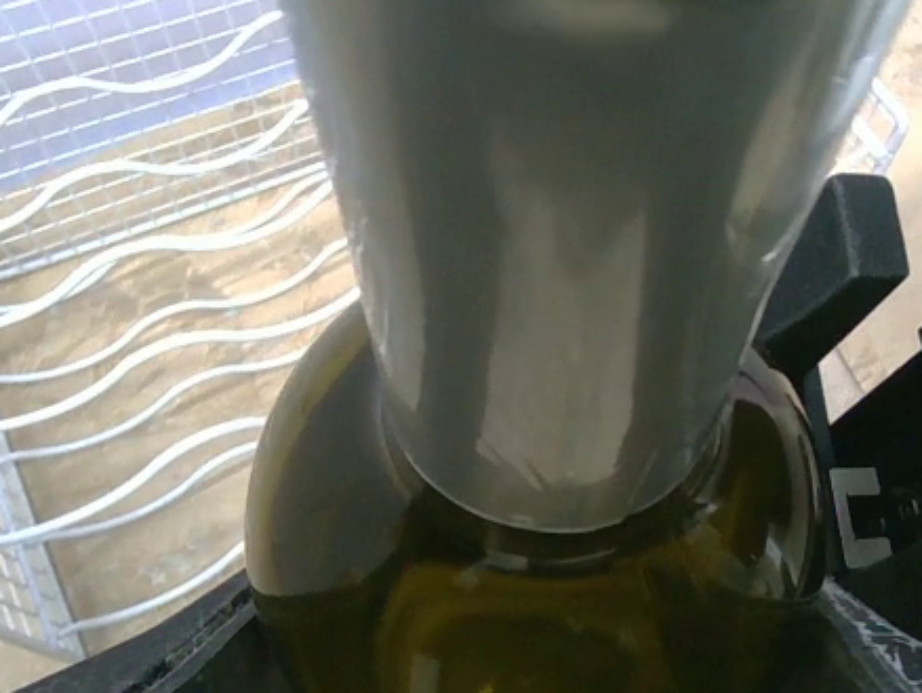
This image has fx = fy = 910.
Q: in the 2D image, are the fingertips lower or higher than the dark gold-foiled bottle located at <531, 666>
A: higher
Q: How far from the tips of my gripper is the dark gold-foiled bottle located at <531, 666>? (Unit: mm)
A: approx 47 mm
